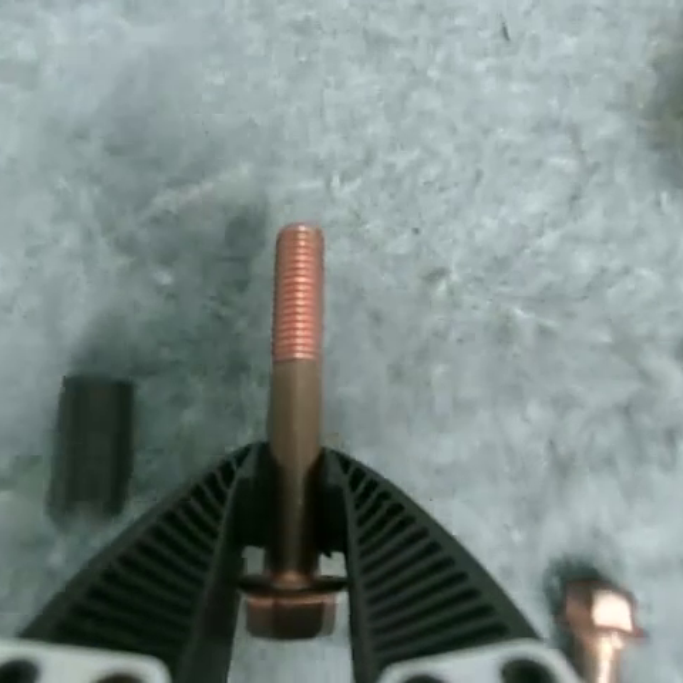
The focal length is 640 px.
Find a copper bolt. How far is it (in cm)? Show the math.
Location: (295, 335)
Opposite edges: (294, 224), (294, 638)
Span in pixels = 638 - 224 = 414 px
Real span ≈ 8.3 cm
Distance = focal length · real span / span in pixels = 640 · 8.3 / 414 = 12.8 cm
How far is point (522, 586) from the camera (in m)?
0.151
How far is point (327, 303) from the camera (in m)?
0.176
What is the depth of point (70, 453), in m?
0.159
